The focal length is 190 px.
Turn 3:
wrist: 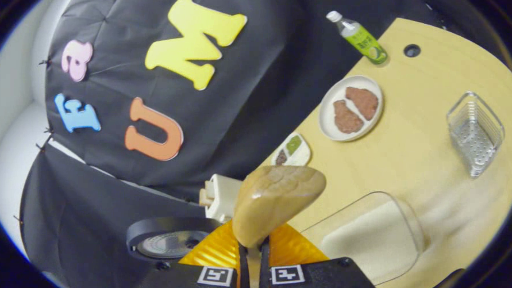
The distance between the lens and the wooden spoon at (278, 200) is 0.076 m.
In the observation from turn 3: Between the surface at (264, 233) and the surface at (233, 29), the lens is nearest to the surface at (264, 233).
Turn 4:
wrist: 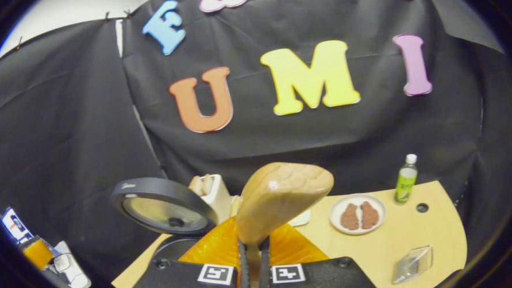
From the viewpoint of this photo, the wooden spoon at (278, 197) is 0.073 m away.
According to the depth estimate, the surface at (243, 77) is 0.725 m from the camera.
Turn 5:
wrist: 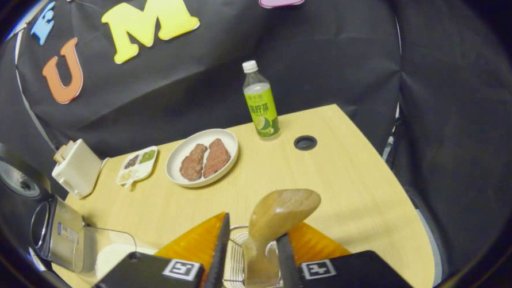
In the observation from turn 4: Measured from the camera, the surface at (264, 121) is 0.788 m away.
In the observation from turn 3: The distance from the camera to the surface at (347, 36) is 0.334 m.
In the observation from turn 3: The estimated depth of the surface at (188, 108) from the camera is 0.714 m.
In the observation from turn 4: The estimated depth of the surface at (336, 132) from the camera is 0.730 m.
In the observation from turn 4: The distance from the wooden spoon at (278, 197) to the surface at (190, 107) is 0.806 m.
